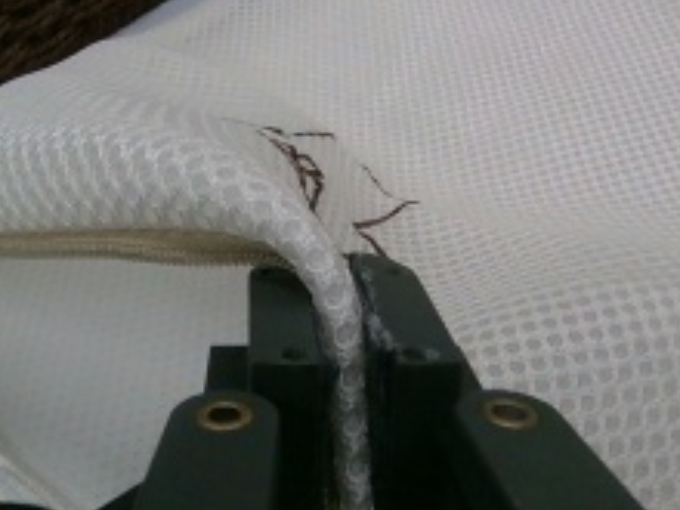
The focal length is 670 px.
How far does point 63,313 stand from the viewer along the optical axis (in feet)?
0.555

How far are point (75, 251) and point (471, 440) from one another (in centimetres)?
8.8

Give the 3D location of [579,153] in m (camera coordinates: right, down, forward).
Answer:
(0.076, -0.032, 0.222)

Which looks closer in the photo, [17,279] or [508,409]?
[508,409]

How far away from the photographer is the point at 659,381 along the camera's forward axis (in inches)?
5.30

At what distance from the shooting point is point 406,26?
272mm

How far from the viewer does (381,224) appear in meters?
0.197

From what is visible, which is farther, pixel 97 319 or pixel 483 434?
pixel 97 319

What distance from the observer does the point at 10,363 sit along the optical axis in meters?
0.164

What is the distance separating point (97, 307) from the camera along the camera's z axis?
0.558ft

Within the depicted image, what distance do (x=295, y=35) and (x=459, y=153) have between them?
0.311ft

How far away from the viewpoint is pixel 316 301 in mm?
95

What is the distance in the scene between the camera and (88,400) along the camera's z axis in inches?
6.21

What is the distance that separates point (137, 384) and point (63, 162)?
6.7cm

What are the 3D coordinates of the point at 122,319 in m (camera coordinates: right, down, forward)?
(-0.056, 0.017, 0.168)

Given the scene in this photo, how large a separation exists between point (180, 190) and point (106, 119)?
1.27 inches

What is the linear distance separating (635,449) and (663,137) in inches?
5.16

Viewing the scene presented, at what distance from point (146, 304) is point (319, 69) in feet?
0.426

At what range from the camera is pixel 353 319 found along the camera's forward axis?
9.4 cm

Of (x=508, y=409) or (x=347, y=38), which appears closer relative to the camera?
(x=508, y=409)

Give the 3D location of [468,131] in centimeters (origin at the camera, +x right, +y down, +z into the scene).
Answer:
(4.2, -4.1, 23.2)

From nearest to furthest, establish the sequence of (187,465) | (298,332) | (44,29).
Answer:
(187,465) < (298,332) < (44,29)

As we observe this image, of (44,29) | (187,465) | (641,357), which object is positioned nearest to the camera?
(187,465)
